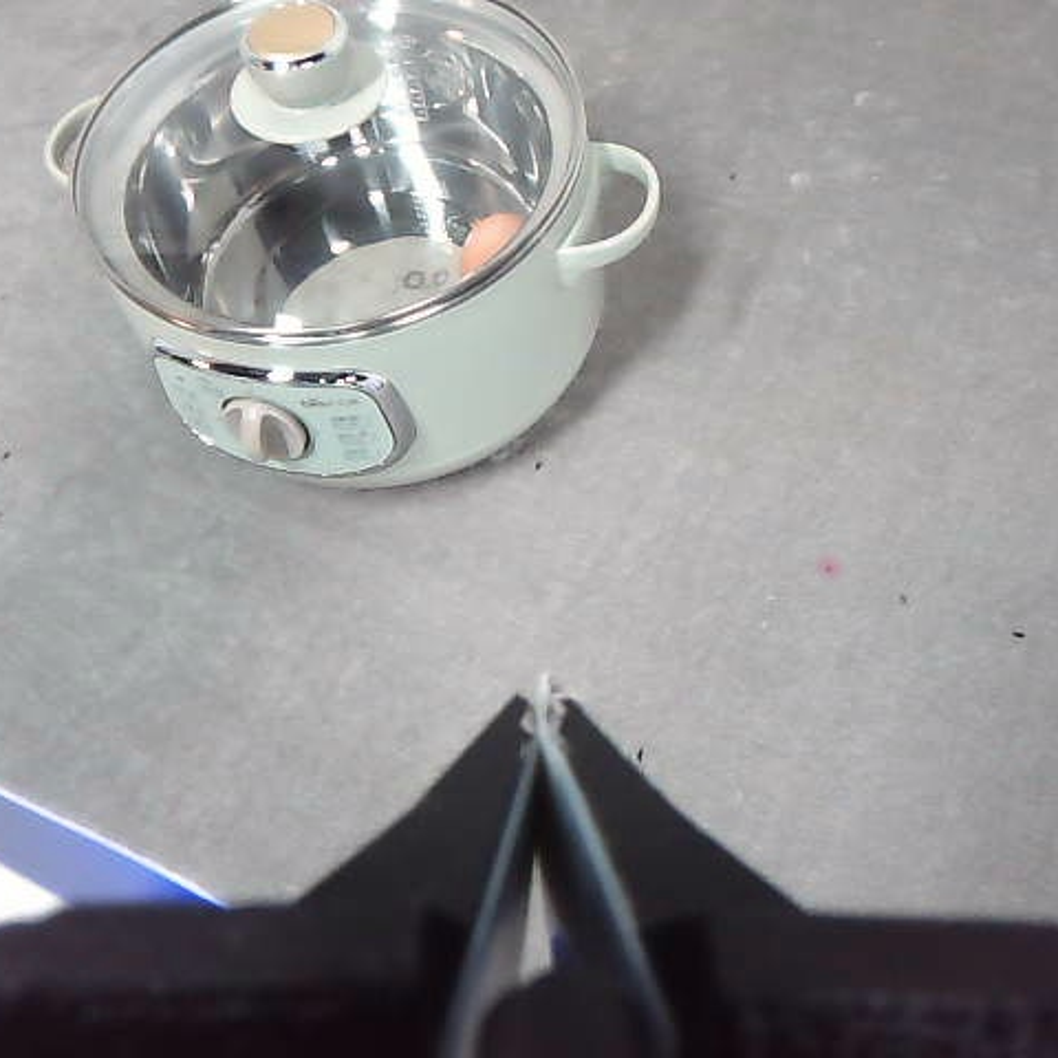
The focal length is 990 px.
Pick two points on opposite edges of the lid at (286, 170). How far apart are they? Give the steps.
Real size ≈ 23.2 cm
Edge pixels: (76, 170), (576, 170)
Size in pixels = 576 − 76 = 500 px
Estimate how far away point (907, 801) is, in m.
0.428
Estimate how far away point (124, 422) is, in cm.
55.9
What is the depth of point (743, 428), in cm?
52.5
